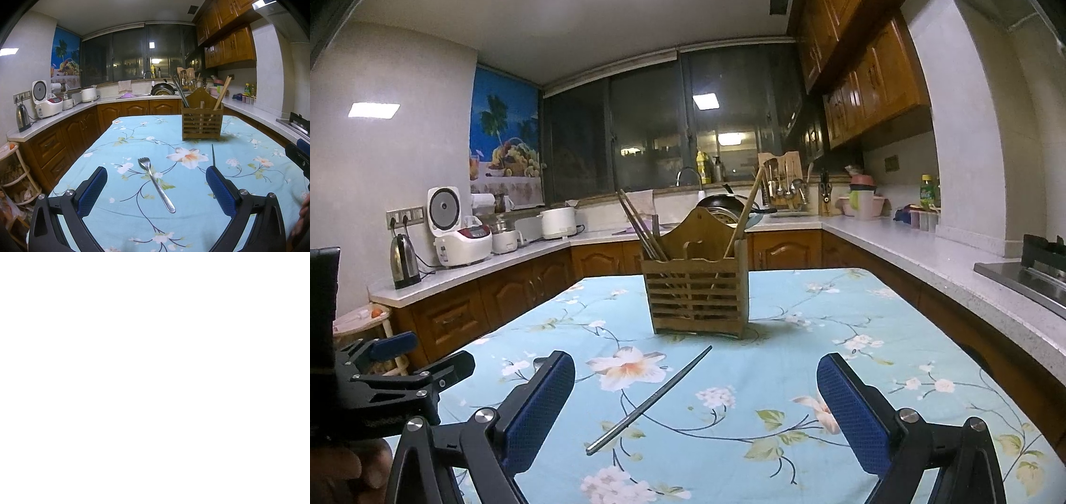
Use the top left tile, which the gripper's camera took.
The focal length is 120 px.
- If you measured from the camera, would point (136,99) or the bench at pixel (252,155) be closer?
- The bench at pixel (252,155) is closer.
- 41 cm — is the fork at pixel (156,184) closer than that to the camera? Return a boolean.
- True
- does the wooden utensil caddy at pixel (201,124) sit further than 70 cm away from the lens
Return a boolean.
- False
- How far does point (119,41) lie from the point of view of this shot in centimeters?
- Roughly 171.1 cm from the viewpoint.
